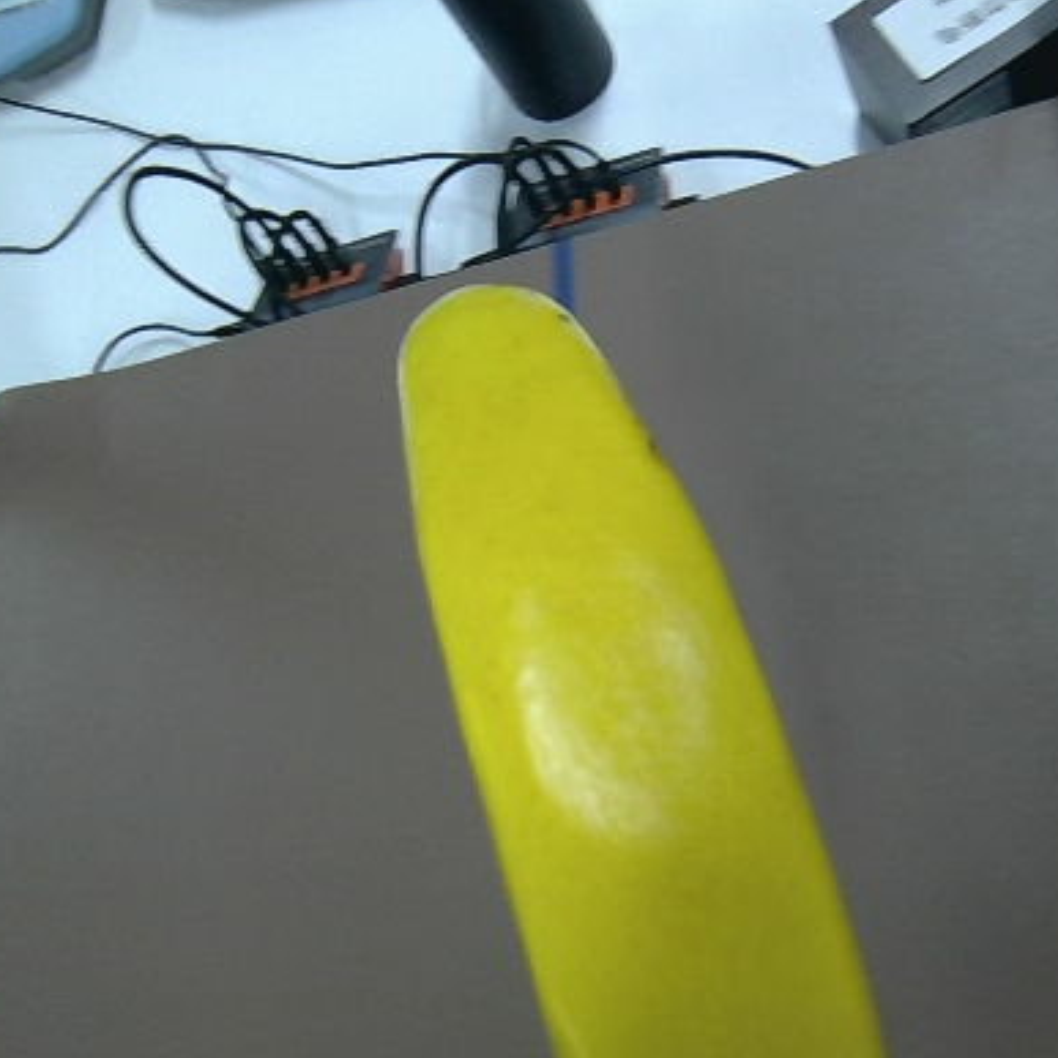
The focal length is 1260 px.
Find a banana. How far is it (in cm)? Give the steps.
Pixel: (695, 963)
Edges: (494, 838), (788, 752)
Span in the image = √((788 − 494)² + (838 − 752)²) = 306 px
True span ≈ 3.4 cm
Distance = focal length × true span / span in the image = 1260 × 3.4 / 306 = 14.0 cm
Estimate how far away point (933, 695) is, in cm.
48.3
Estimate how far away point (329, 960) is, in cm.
54.2
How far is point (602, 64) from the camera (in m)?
0.738
